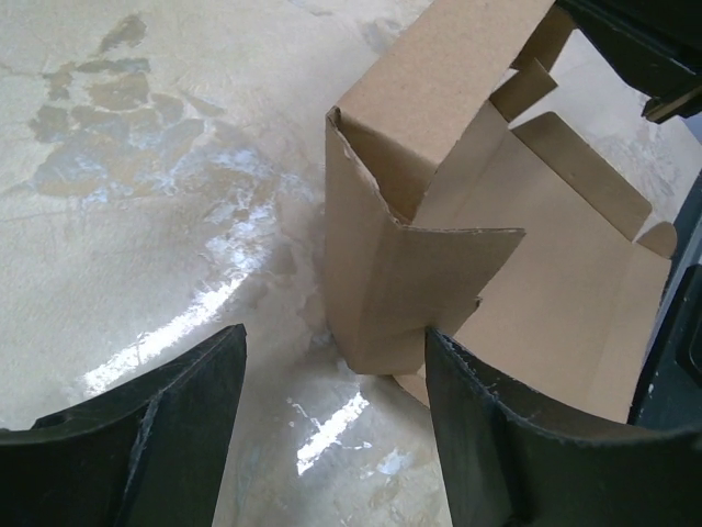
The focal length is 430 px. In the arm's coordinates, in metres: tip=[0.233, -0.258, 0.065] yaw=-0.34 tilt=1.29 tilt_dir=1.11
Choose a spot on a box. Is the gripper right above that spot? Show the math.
Box: at (420, 253)
Going straight down, the gripper lands at: (287, 368)
Offset right in the image ≈ 0.000 m
Offset up in the image ≈ 0.008 m
Image right, in the arm's axes = (cos(yaw), sin(yaw)) = (cos(-0.34), sin(-0.34)) = (0.943, -0.333)
Image up, in the arm's axes = (-sin(yaw), cos(yaw)) = (0.333, 0.943)
Move = offset right × image right + offset up × image up = 0.000 × (0.943, -0.333) + 0.008 × (0.333, 0.943) = (0.003, 0.008) m
New position = tip + move = (0.233, -0.258) + (0.003, 0.008) = (0.236, -0.250) m
Distance to move = √(0.003² + 0.008²) = 0.009 m
Lined up (within 0.02 m)? 0.009 < 0.02, so yes
